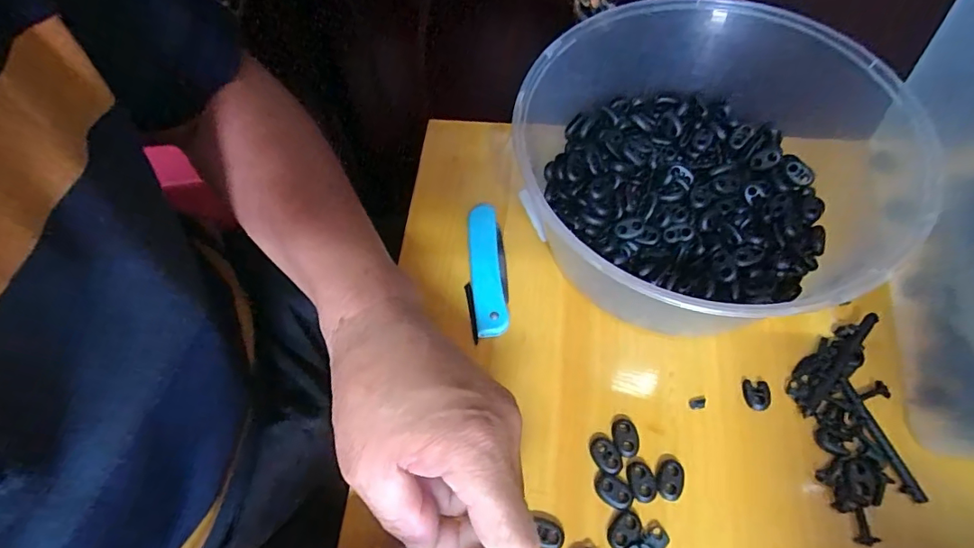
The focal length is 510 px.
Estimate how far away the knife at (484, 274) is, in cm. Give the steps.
Edges: (479, 203), (490, 338)
True size parallel to the image plane ≈ 9.4 cm
Size in the image = √((490 − 479)² + (338 − 203)²) = 135 px
Distance from the camera = focal length × true size / size in the image = 510 × 9.4 / 135 = 35.5 cm
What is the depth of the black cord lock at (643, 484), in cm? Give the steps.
Edges: (633, 461), (650, 501)
True size parallel to the image plane ≈ 2.5 cm
Size in the image = √((650 − 633)² + (501 − 461)²) = 43 px
Distance from the camera = focal length × true size / size in the image = 510 × 2.5 / 43 = 29.7 cm
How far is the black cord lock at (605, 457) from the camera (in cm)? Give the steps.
Edges: (595, 435), (617, 473)
True size parallel to the image plane ≈ 2.6 cm
Size in the image = √((617 − 595)² + (473 − 435)²) = 44 px
Distance from the camera = focal length × true size / size in the image = 510 × 2.6 / 44 = 30.1 cm
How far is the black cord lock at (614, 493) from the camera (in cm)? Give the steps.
Edges: (595, 478), (631, 505)
True size parallel to the image plane ≈ 2.6 cm
Size in the image = √((631 − 595)² + (505 − 478)²) = 45 px
Distance from the camera = focal length × true size / size in the image = 510 × 2.6 / 45 = 29.5 cm
